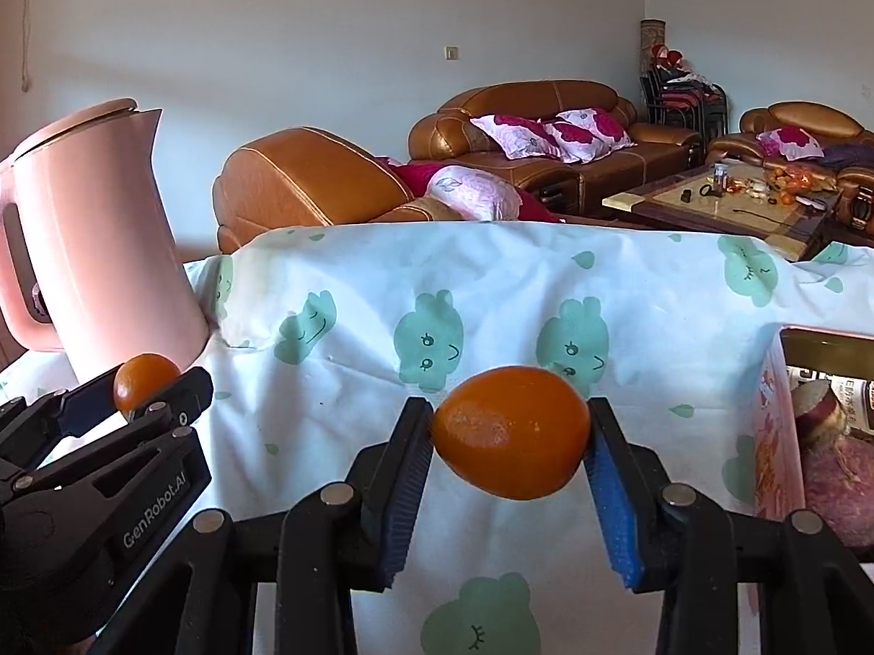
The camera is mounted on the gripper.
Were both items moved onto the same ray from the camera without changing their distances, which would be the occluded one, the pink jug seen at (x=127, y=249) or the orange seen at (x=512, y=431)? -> the pink jug
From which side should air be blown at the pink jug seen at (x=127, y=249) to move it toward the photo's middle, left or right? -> left
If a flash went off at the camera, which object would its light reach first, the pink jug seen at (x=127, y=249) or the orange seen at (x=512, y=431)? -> the orange
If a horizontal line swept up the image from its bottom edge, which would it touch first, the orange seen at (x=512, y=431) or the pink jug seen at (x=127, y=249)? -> the orange
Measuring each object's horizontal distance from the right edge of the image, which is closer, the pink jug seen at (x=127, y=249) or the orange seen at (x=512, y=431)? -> the orange
